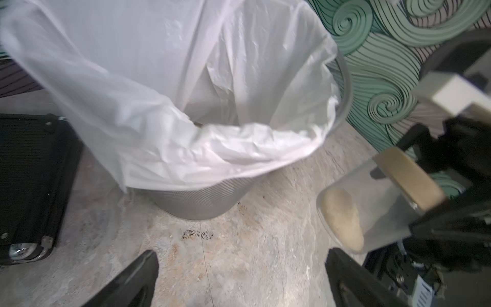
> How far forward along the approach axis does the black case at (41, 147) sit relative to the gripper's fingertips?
17.6 cm
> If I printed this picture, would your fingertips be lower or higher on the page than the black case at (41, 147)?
lower
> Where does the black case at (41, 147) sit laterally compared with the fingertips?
left 30.5 cm
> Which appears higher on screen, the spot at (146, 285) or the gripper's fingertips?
the gripper's fingertips
